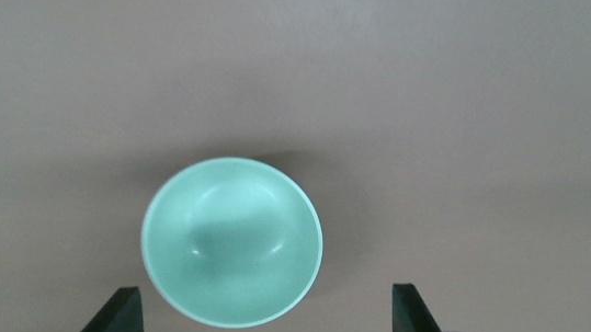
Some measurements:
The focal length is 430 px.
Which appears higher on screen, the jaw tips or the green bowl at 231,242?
the green bowl at 231,242

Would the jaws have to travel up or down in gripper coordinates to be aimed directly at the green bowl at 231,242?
down

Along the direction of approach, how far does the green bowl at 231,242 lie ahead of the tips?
197 mm

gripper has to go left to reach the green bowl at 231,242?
yes

